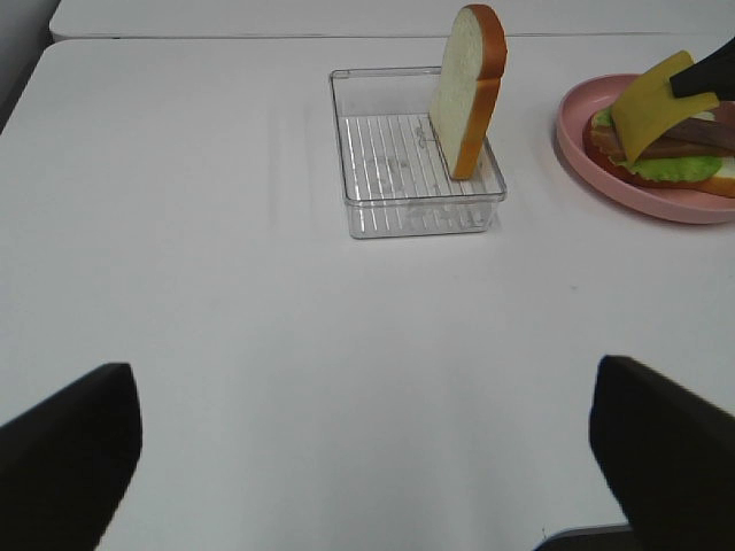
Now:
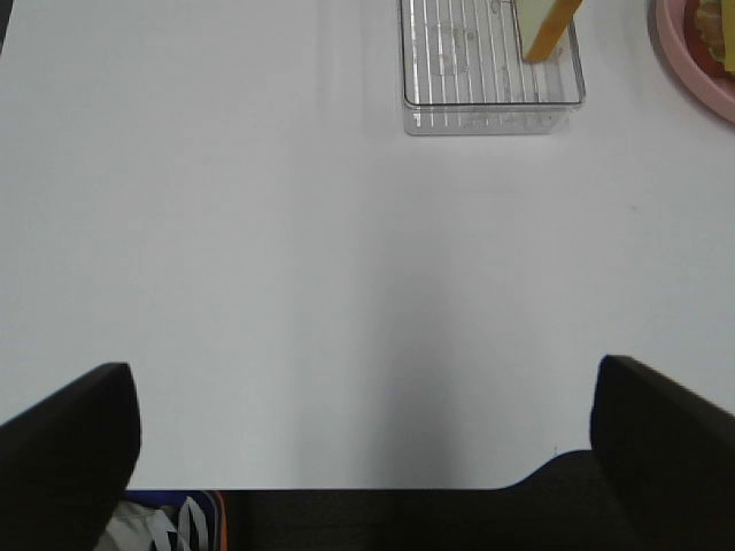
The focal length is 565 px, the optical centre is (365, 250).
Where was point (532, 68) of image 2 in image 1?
[460, 184]
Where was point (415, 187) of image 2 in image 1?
[363, 281]
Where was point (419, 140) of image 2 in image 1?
[365, 243]
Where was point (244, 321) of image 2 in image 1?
[185, 418]
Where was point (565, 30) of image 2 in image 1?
[482, 146]
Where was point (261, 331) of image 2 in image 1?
[204, 426]
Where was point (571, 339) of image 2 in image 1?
[537, 411]
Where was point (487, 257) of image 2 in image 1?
[440, 338]
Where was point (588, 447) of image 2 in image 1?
[578, 526]
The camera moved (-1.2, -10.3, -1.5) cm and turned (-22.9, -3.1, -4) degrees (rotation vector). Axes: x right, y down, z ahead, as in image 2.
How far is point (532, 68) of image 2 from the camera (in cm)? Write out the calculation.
Same point in image 1: (460, 184)
Lens distortion: small
With the camera's turn undone = (460, 184) rotated by (22.9, 3.1, 4) degrees = (522, -63)
Shift in y = -63 - 68 = -131 px
Pixels from centre = -63 - 250 = -313 px
Depth = (focal length · move down - pixels from centre · move ahead) / shift = (565 · (-10.3) - (-313) · (-1.5)) / (-131) = (-5819.5 - 469.5) / (-131) = -6289 / (-131) = 48.0 cm
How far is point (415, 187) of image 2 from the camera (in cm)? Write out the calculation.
Same point in image 1: (363, 281)
Lens distortion: small
With the camera's turn undone = (363, 281) rotated by (22.9, 3.1, 4) degrees = (401, 48)
Shift in y = 48 - 187 = -139 px
Pixels from centre = 48 - 250 = -202 px
Depth = (focal length · move down - pixels from centre · move ahead) / shift = (565 · (-10.3) - (-202) · (-1.5)) / (-139) = (-5819.5 - 303) / (-139) = -6122.5 / (-139) = 44.0 cm
